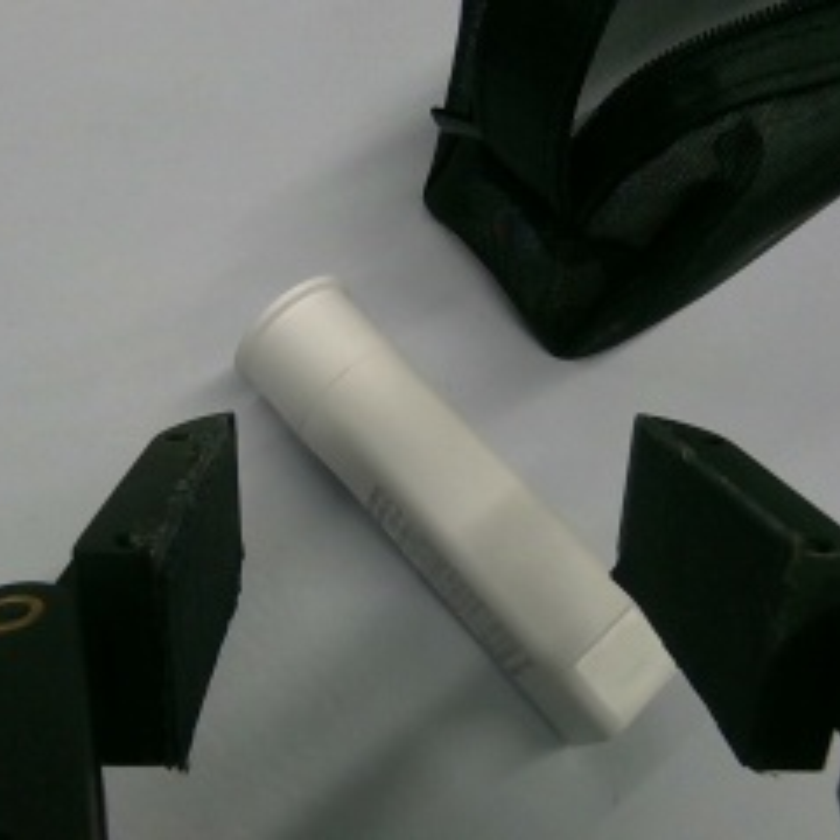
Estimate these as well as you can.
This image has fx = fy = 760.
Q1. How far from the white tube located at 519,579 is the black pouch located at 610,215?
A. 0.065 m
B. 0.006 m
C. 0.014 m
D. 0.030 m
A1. A

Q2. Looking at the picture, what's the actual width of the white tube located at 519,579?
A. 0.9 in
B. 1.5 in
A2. A

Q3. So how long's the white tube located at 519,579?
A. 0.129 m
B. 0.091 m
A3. B

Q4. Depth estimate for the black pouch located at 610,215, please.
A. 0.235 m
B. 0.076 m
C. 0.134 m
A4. C

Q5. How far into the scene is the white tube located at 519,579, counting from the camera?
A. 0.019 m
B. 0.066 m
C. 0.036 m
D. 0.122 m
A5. D

